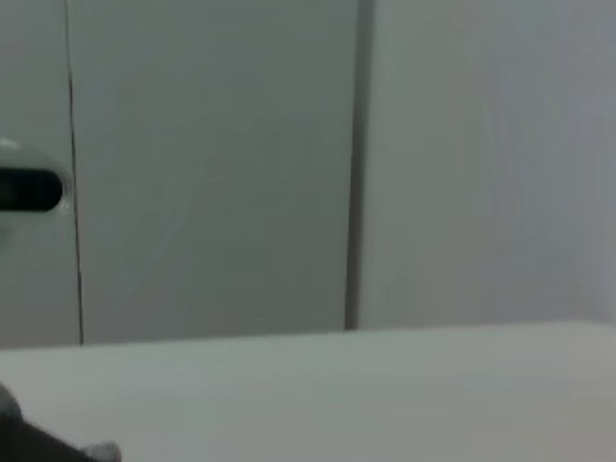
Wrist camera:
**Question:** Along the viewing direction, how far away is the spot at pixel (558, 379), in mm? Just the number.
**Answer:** 775

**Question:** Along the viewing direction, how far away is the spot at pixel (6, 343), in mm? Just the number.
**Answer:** 1612

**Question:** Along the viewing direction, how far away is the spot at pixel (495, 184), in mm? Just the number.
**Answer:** 1088

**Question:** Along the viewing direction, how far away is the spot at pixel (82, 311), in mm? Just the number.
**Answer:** 1608

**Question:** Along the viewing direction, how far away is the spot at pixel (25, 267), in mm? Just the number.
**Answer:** 1577

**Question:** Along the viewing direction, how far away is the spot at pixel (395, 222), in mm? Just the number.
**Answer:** 1446

